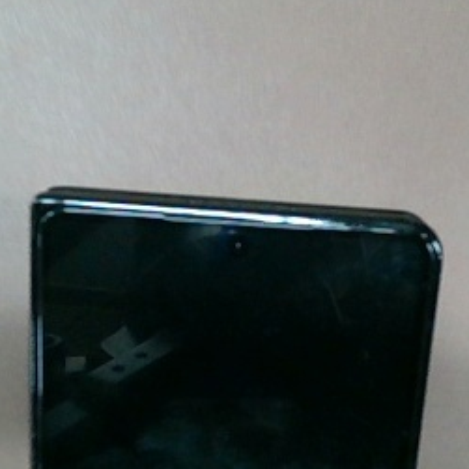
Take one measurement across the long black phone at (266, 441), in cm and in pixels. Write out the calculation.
Actual size ≈ 6.9 cm
Opposite edges: (34, 441), (417, 441)
Size in the image = 417 - 34 = 383 px
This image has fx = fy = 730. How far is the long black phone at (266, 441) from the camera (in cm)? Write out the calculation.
Depth = focal length × actual size / size in the image = 730 × 6.9 / 383 = 13.2 cm
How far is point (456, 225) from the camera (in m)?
0.207
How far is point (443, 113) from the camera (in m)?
0.205
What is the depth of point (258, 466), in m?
0.129
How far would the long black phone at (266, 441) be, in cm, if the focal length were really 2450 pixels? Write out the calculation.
Depth = focal length × actual size / size in the image = 2450 × 6.9 / 383 = 44.1 cm
